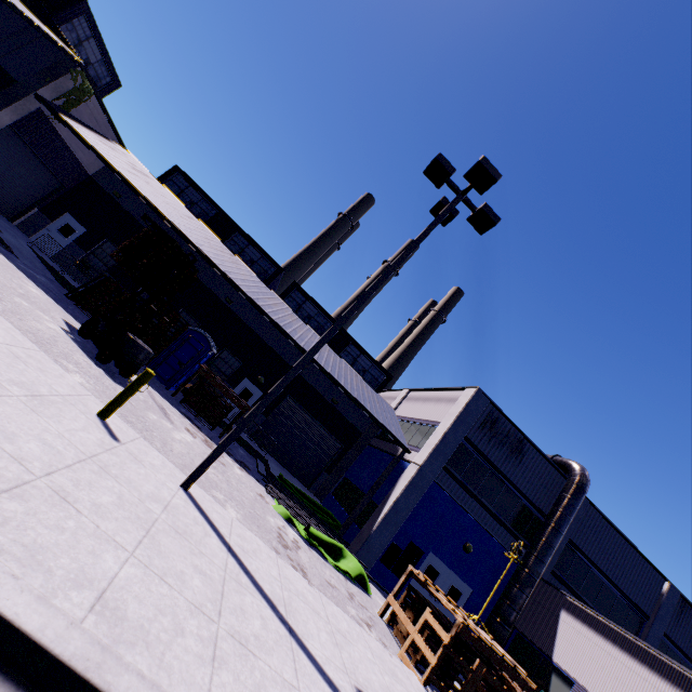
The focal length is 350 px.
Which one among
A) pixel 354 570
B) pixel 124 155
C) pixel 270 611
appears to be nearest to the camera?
pixel 270 611

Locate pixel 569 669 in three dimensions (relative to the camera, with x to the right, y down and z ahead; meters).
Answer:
(8.70, 12.61, 13.48)

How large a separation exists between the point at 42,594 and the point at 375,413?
16221 mm

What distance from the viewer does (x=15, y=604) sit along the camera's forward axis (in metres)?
2.42

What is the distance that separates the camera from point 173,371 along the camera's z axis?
15.8 metres

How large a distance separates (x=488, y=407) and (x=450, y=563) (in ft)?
25.3

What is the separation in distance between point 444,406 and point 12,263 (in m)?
20.2

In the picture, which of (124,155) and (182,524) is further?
(124,155)

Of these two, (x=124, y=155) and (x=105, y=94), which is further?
(x=105, y=94)

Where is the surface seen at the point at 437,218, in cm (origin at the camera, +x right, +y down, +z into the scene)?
(240, -334, 909)

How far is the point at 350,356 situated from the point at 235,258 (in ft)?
36.7

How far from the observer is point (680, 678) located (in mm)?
11195

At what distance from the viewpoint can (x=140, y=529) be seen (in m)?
4.43

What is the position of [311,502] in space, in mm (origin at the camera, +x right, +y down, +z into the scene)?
(-1587, 7281, 16125)

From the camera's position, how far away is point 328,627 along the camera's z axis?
6.48 m

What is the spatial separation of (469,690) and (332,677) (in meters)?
5.52

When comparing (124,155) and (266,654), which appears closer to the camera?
(266,654)

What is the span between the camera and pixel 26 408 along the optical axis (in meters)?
4.77

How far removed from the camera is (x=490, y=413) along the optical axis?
18.0 m

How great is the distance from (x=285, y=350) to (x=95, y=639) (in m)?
20.4

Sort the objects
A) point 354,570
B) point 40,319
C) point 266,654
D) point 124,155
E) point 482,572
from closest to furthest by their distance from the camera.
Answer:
point 266,654, point 40,319, point 354,570, point 482,572, point 124,155

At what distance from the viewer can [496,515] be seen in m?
17.3

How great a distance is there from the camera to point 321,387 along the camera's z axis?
23172 millimetres
